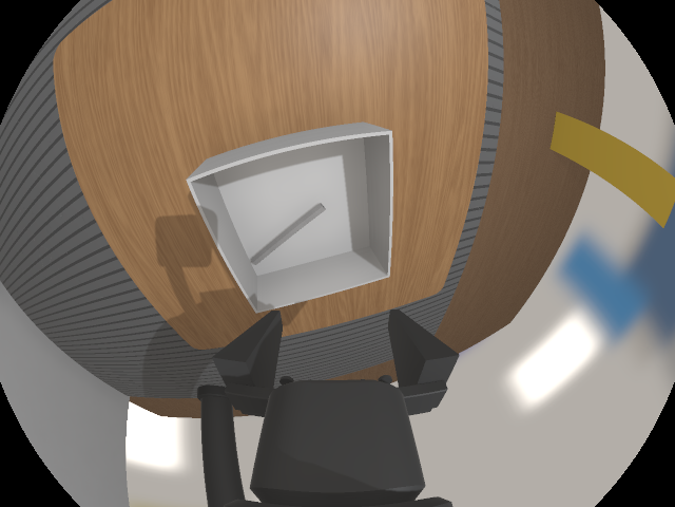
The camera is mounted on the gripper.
What's the as-the-crow-flies distance from the spot at (468, 101) to the tray at pixel (290, 193)? (in cm) Answer in a sentence.
=> The direct distance between the spot at (468, 101) and the tray at pixel (290, 193) works out to 19 cm.
Depth estimate for the spot at (303, 355), please. (in cm) Answer in a sentence.
=> From the lens, the spot at (303, 355) is about 34 cm away.
How far is the tray at pixel (290, 193) from me, looking through this camera? (in cm) Answer in a sentence.
=> In camera coordinates, the tray at pixel (290, 193) has a depth of 17 cm.
If you measured from the camera, would the spot at (216, 412) or the spot at (468, 101) be closer? Answer in a sentence.
=> Looking at the spot at (216, 412) and the spot at (468, 101), the camera sits closer to the spot at (468, 101).
Is the spot at (319, 173) located more distant from the camera compared to the spot at (504, 111)?
=> no
